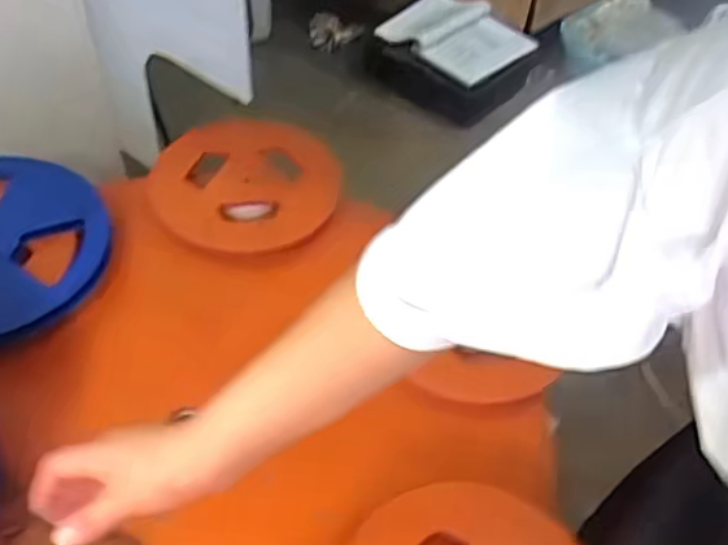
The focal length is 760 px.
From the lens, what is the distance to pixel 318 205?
3.612 ft

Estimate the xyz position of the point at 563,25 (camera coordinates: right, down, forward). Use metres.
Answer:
(0.546, -0.669, 2.144)

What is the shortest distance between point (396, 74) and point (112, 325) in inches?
53.42

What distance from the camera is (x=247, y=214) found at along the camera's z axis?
3.612 ft

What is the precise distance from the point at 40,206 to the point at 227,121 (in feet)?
1.080

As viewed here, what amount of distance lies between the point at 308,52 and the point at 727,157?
2125mm

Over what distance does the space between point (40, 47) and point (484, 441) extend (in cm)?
95.3

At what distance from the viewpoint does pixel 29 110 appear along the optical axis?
1356 mm

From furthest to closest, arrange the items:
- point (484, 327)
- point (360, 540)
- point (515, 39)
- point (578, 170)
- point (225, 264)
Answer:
point (515, 39), point (225, 264), point (360, 540), point (484, 327), point (578, 170)

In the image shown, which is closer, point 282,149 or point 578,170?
point 578,170

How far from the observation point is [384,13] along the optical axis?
2407 millimetres

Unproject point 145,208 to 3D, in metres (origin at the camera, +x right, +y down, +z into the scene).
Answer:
(-0.302, -0.087, 1.056)

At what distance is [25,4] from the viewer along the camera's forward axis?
119.0cm

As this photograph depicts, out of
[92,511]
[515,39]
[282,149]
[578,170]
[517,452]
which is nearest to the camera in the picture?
[578,170]

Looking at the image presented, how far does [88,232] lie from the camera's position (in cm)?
102.1

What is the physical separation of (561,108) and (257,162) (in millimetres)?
833

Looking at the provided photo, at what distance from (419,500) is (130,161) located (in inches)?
37.00

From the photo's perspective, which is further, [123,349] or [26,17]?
[26,17]

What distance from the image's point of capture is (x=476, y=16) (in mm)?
2163

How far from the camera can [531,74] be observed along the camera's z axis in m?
2.106

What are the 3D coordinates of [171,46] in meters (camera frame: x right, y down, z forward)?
(-0.278, -0.324, 1.126)

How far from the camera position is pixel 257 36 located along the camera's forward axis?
2304mm

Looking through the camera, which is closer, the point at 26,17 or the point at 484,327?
the point at 484,327
